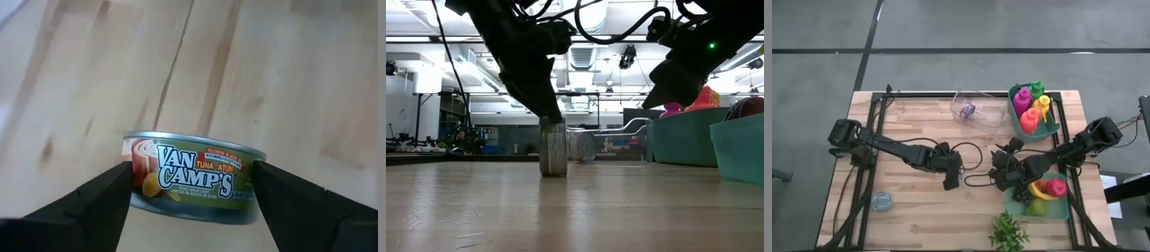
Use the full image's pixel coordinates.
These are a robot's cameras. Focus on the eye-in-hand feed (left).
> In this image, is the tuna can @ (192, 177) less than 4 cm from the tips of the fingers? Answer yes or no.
Yes.
